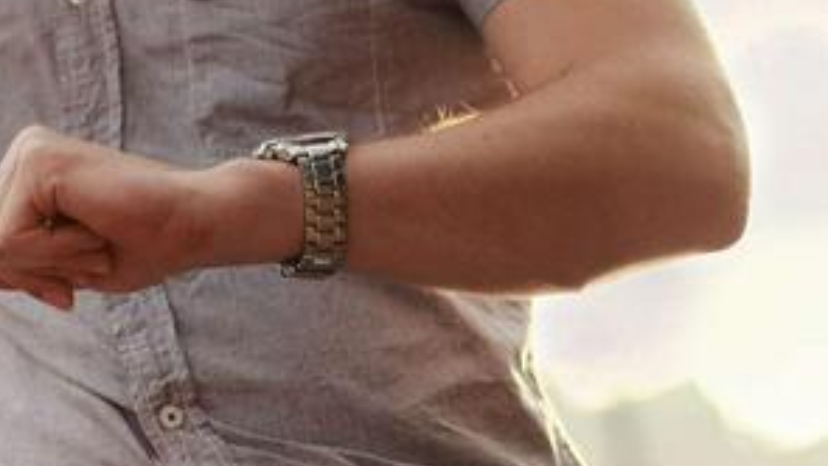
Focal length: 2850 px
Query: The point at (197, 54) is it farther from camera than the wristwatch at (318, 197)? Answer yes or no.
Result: yes
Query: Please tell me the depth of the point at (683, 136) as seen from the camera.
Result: 1.49 metres
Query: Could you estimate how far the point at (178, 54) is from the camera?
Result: 1.66 metres
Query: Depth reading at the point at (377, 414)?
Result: 1.57 metres
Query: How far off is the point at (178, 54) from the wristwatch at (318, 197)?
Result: 0.27 metres
